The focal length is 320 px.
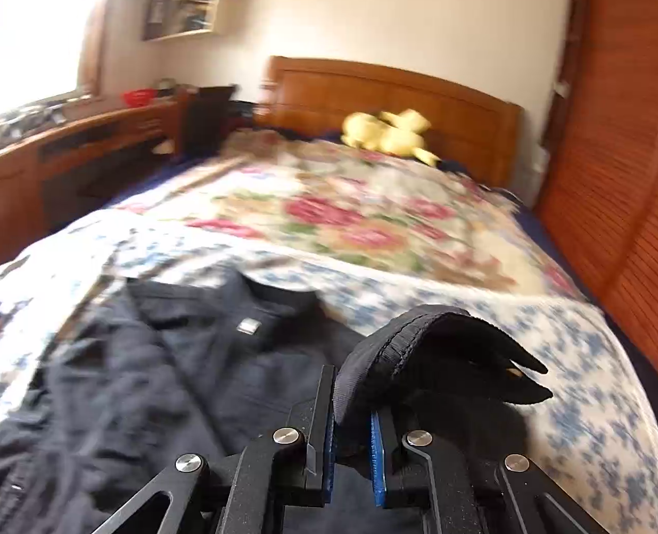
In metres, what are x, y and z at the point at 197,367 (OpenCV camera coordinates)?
(-0.178, 0.130, 0.383)

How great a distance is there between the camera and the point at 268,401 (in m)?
0.36

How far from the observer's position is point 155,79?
1.68 metres

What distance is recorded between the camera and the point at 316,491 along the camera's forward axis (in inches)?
2.38

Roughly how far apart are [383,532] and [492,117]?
1.82 m

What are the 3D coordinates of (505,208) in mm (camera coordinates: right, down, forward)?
(742, -264, 1190)

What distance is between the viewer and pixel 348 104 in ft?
5.12

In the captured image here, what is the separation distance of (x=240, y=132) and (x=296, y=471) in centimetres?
164.2

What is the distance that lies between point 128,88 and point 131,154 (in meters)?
0.62

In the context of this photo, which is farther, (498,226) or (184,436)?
(498,226)

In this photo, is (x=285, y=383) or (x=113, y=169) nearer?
(x=285, y=383)

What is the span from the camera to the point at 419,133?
1.47 m

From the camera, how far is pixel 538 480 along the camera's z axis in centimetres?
5.1

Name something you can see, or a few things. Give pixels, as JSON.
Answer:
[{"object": "ribbed cuff", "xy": [410, 348]}]

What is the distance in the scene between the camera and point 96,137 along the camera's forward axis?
3.573 ft

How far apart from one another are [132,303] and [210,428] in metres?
0.25

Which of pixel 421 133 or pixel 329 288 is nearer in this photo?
pixel 329 288

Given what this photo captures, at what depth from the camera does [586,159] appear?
891 mm
